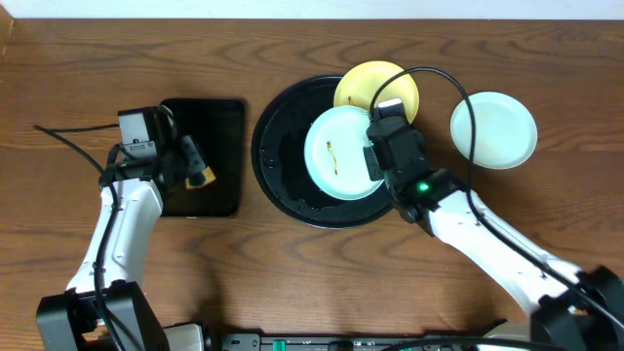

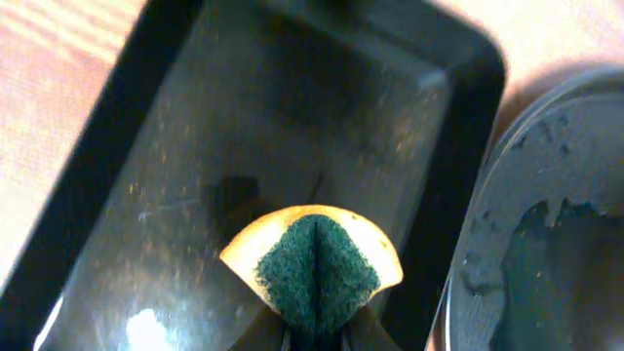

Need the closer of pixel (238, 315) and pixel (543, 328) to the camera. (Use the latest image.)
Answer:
pixel (238, 315)
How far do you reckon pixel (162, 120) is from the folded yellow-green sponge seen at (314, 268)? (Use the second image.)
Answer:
about 138 millimeters
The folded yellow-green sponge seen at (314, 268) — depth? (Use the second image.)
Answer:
about 75 millimeters
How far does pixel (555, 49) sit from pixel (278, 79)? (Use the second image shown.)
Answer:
about 231 millimeters
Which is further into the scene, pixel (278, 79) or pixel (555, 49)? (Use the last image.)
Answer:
pixel (555, 49)
